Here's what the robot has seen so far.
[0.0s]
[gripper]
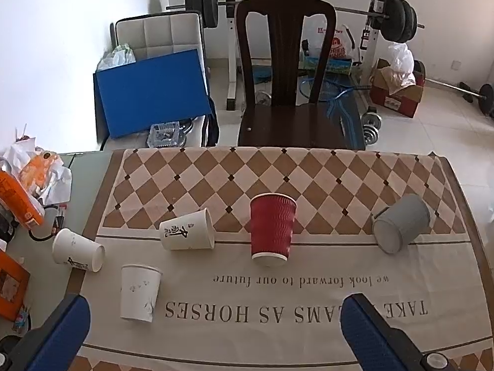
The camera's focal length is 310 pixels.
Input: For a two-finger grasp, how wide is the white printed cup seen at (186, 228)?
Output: About 62 millimetres
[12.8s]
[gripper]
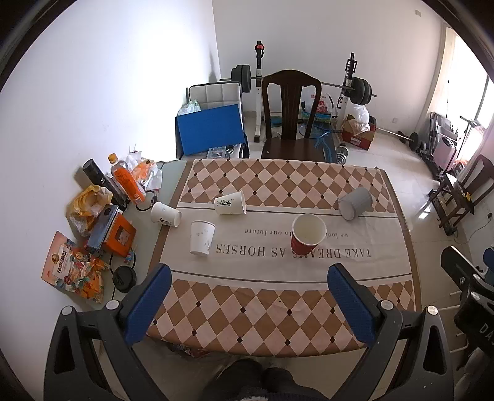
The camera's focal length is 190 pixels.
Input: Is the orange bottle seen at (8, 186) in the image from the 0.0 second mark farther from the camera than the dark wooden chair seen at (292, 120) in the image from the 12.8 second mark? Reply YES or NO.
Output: NO
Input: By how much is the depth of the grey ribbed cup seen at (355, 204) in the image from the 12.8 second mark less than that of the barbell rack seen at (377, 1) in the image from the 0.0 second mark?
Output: 940 millimetres
